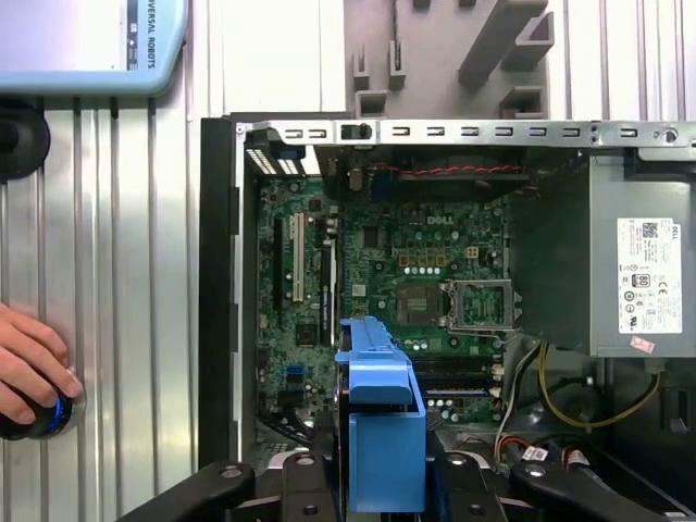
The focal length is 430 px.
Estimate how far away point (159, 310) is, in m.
0.450
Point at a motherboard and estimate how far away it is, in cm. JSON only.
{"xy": [421, 266], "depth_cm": 42.5}
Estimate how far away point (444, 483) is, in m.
0.102
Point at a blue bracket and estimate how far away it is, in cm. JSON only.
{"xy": [385, 435], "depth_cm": 12.0}
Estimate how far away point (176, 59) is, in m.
0.454
